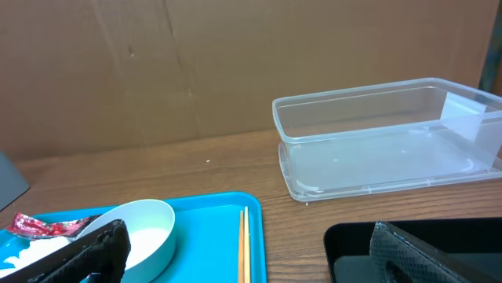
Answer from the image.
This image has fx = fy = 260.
Of the bowl at (x=147, y=215) and the red wrapper at (x=28, y=228), the object with the larger distance to the gripper's fingertips is the red wrapper.
If the robot picked up the black tray at (x=467, y=238), it would carry it to the red wrapper at (x=28, y=228) by moving it to the left in the frame.
